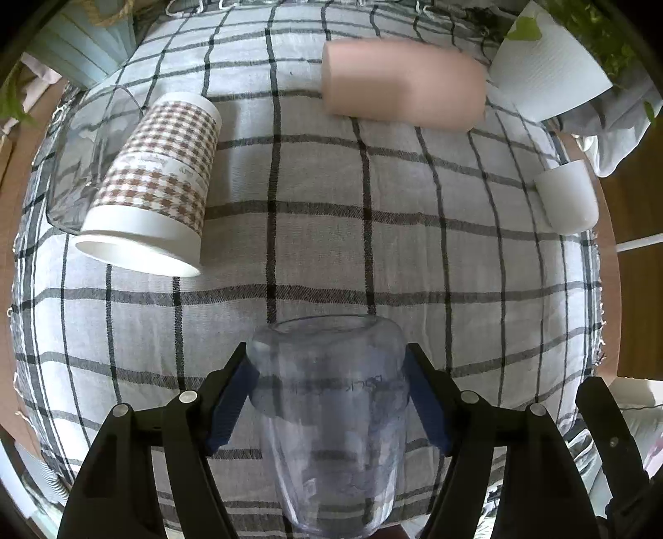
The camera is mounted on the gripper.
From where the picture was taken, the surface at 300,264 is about 14.8 cm away.
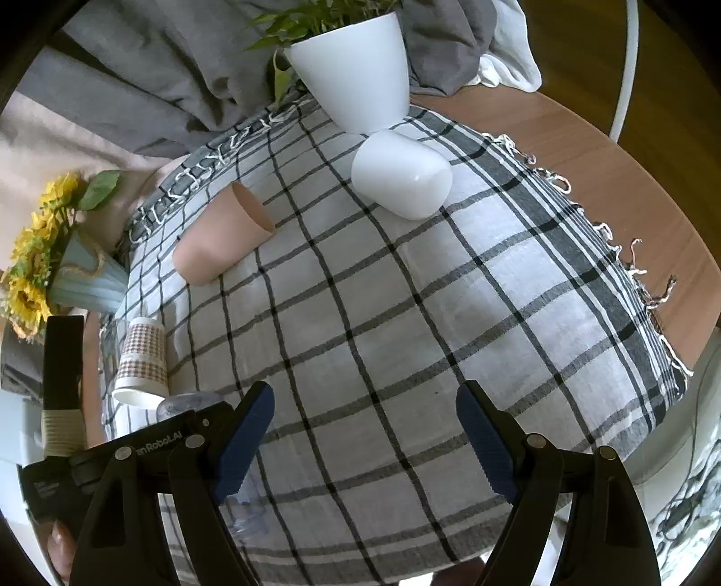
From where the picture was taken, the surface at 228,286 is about 27.8 cm away.
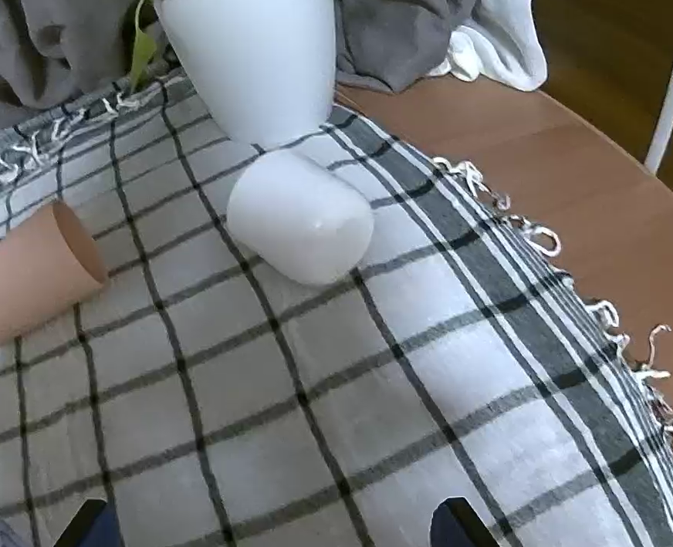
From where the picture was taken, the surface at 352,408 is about 23.5 cm away.
